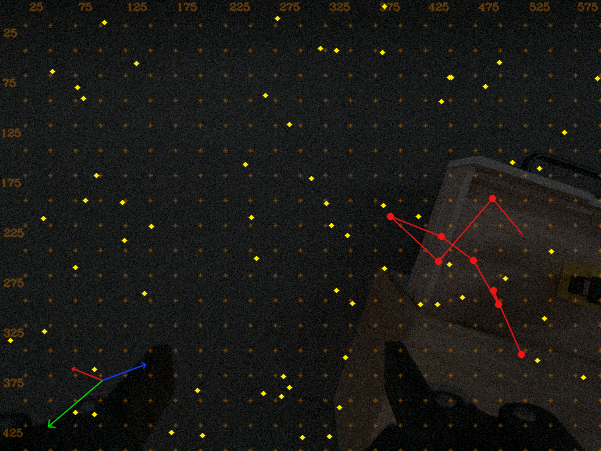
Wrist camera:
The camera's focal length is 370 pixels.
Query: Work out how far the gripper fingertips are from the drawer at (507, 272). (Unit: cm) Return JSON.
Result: {"result_cm": 43}
